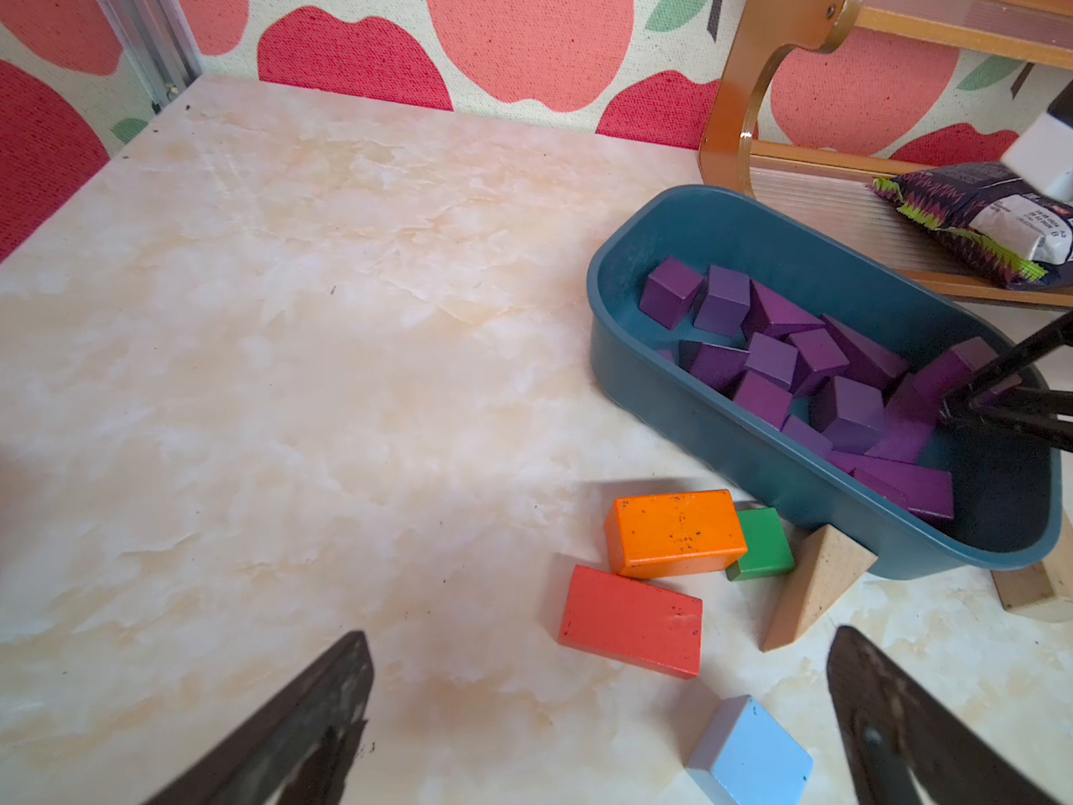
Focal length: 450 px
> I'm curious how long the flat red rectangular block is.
In real life, the flat red rectangular block is about 6 centimetres long.
